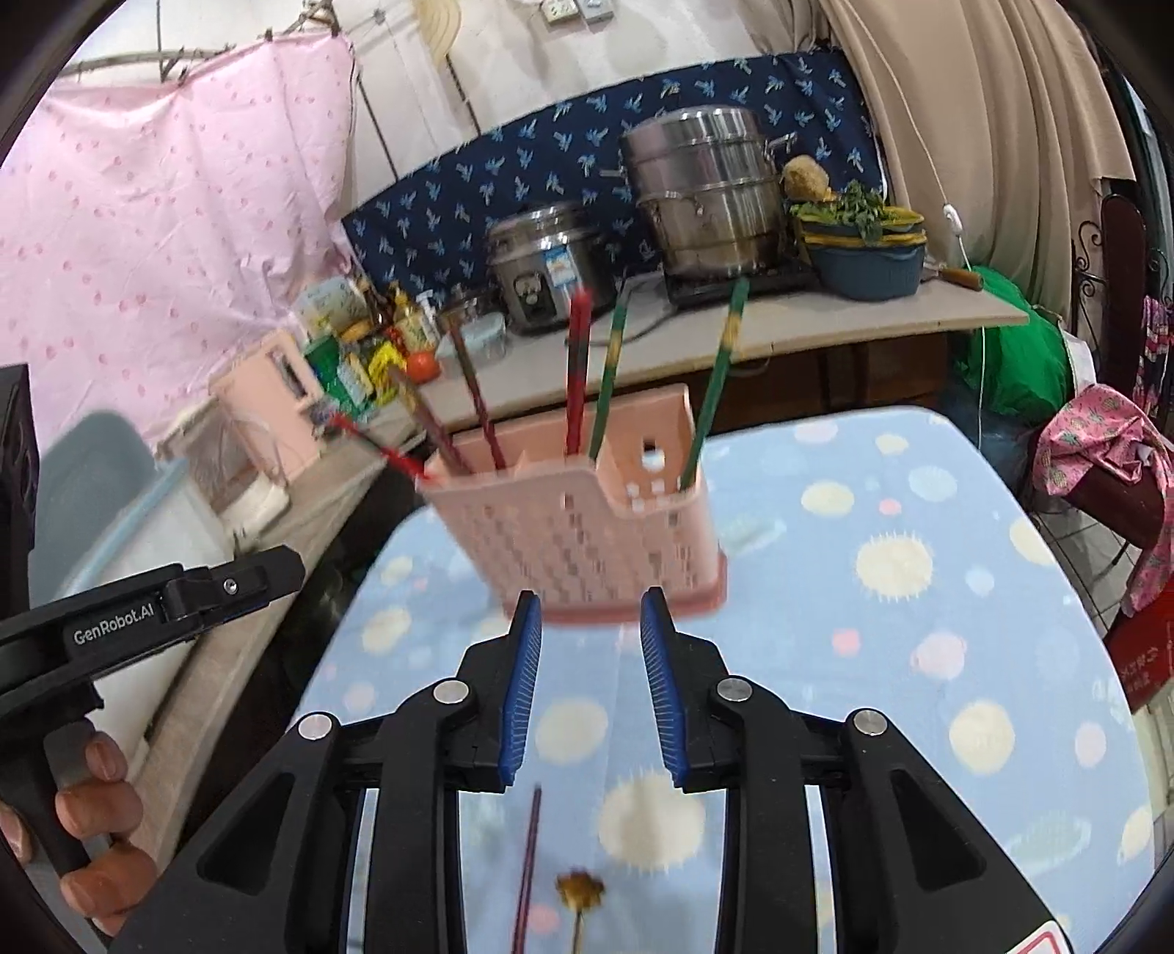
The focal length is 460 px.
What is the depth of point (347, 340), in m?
0.996
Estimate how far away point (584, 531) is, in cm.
28.0
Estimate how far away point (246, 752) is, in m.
0.515
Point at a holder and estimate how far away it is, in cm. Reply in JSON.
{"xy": [577, 531], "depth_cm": 28.1}
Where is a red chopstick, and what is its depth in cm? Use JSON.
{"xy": [580, 303], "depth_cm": 18.0}
